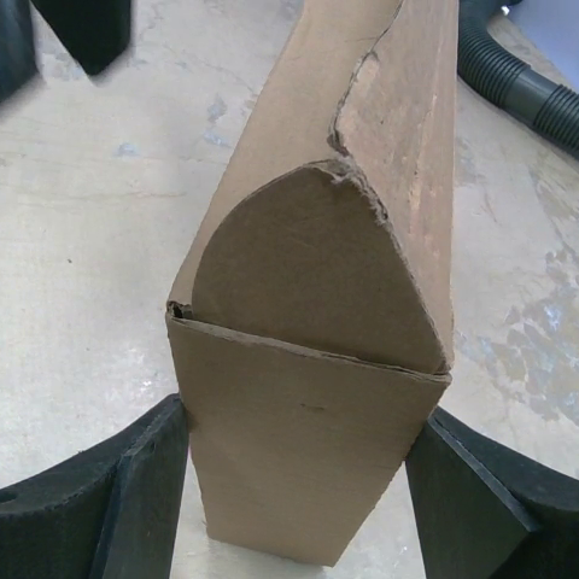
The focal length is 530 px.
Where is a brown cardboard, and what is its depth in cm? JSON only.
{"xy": [311, 304], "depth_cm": 9.5}
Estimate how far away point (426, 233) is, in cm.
9.9
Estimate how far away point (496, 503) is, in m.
0.071
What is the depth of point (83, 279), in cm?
32.0
